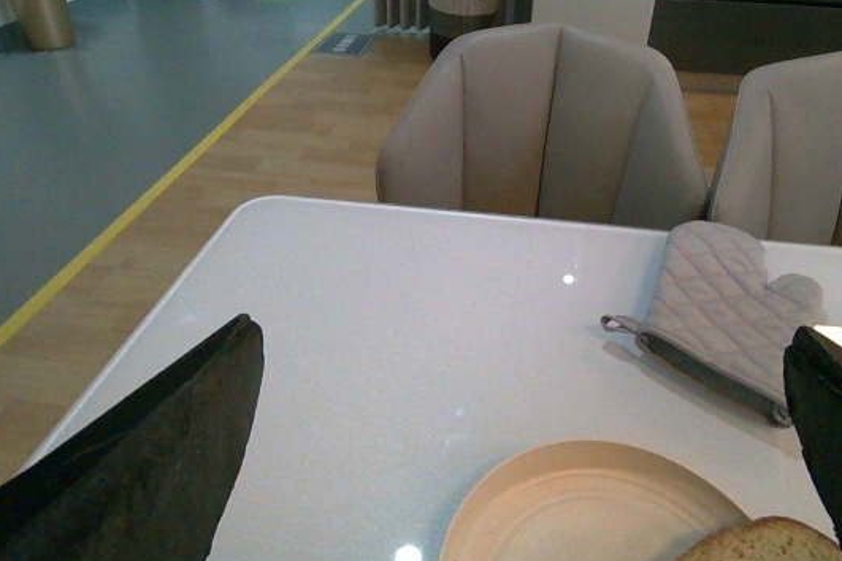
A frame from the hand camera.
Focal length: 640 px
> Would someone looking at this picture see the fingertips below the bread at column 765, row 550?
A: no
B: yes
A
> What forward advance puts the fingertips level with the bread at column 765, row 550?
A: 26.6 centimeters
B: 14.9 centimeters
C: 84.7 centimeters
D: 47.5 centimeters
B
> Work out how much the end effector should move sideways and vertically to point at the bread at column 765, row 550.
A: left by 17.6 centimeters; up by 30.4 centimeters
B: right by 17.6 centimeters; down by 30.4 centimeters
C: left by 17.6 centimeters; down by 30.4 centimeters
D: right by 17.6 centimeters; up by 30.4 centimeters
B
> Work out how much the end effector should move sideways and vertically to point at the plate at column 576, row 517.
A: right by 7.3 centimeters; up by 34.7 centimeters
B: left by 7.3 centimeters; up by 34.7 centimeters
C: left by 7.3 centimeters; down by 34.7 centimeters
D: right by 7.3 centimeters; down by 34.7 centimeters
D
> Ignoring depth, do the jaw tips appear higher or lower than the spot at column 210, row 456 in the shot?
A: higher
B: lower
A
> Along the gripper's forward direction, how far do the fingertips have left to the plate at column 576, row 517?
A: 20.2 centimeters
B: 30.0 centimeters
A
